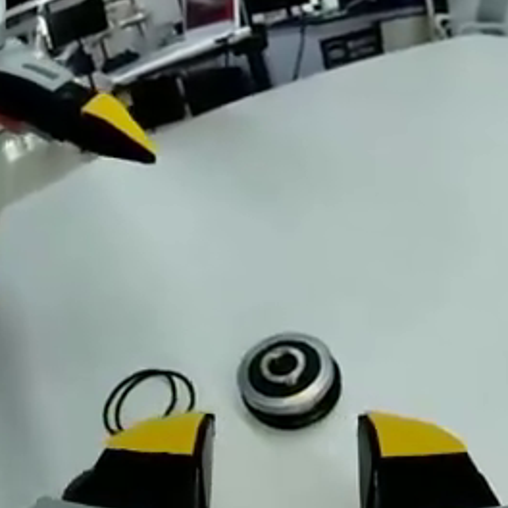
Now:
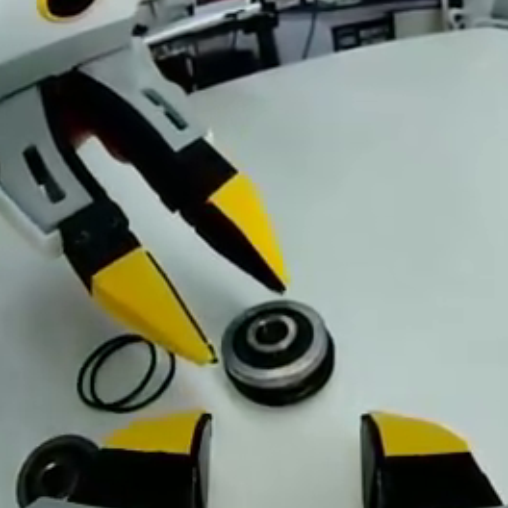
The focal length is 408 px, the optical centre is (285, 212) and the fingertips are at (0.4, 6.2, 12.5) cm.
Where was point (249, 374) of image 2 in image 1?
[263, 402]
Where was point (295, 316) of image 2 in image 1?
[303, 348]
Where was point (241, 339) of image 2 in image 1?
[255, 371]
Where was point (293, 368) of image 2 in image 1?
[304, 396]
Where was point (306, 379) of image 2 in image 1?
[317, 404]
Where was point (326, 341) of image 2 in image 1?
[332, 369]
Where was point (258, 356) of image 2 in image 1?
[272, 386]
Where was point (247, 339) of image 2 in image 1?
[260, 371]
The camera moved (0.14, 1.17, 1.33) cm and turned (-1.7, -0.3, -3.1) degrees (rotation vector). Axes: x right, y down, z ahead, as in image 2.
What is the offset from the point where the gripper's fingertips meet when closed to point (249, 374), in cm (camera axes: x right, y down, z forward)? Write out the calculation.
In image 1: (263, 402)
Lens distortion: too large to triangulate
Depth ≈ 13.9 cm
Right of the camera ≈ -1.3 cm
Down from the camera ≈ 5.8 cm
From the fingertips = (right, down, depth) − fingertips = (-1.3, 5.8, 13.9) − (0.4, 6.2, 12.5) = (-1.7, -0.4, 1.4) cm
Between the fingers? maybe
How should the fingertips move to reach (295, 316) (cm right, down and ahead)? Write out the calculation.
In image 1: (303, 348)
Lens distortion: too large to triangulate
Depth ≈ 15.7 cm
Right of the camera = (x − centre x) × depth / focal length = (295 − 285) × 15.7 / 408 = 0.4 cm
Down from the camera = (y − centre y) × depth / focal length = (316 − 212) × 15.7 / 408 = 4.0 cm
From the fingertips = (right, down, depth) − fingertips = (0.4, 4.0, 15.7) − (0.4, 6.2, 12.5) = (0.0, -2.2, 3.2) cm
Between the fingers? no
